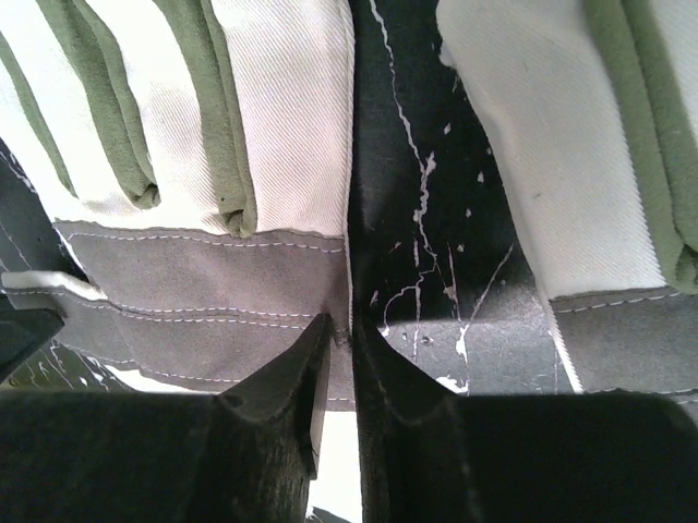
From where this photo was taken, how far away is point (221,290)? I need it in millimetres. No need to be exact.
153 mm
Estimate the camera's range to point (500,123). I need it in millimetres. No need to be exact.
88 mm
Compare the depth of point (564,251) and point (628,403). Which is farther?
Point (564,251)
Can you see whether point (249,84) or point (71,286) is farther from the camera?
Point (71,286)
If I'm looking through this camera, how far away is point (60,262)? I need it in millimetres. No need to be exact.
203 mm
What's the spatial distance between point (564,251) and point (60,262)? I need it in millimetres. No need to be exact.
215 mm
